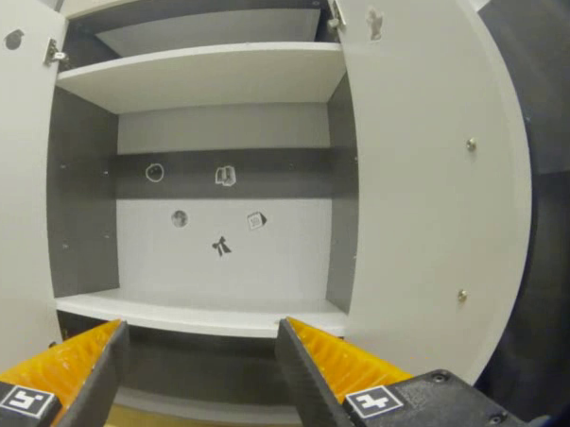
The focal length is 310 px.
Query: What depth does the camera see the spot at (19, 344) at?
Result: 299 millimeters
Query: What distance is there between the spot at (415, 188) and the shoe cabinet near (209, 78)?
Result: 391 millimeters
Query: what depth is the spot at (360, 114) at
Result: 359 millimeters
